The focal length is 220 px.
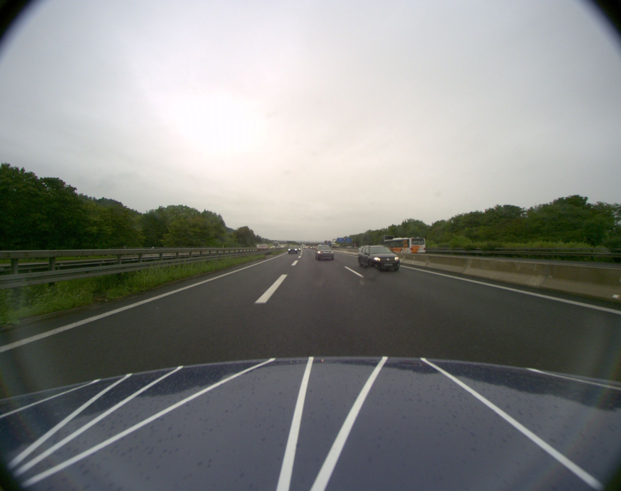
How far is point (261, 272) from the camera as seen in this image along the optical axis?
1434cm

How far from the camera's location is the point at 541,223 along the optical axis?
45.9 metres

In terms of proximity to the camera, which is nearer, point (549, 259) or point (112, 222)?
point (549, 259)

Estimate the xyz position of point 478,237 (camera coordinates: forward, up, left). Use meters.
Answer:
(56.52, 2.73, -43.21)

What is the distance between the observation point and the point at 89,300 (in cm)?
636

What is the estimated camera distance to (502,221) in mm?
55508

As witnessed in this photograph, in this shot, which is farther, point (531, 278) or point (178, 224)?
point (178, 224)

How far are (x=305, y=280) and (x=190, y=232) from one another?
49885mm

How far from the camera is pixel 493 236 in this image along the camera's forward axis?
2125 inches

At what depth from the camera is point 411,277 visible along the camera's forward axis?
34.6ft

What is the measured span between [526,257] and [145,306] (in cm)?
3297

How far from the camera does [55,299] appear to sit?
243 inches

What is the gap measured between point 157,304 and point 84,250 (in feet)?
109

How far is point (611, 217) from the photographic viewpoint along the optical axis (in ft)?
134

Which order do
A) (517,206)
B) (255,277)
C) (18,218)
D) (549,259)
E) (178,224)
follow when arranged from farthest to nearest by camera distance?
(517,206) → (178,224) → (18,218) → (549,259) → (255,277)

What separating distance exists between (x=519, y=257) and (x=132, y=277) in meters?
34.8

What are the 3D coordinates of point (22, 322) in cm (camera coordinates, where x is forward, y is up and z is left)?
(484, -165, 642)

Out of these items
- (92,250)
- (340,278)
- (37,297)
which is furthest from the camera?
(92,250)

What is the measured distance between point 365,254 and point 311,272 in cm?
393

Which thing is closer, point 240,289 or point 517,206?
point 240,289

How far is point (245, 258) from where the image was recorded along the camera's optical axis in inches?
912

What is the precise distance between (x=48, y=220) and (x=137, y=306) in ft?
96.8

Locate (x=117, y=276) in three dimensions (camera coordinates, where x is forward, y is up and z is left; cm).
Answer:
(789, -103, 701)
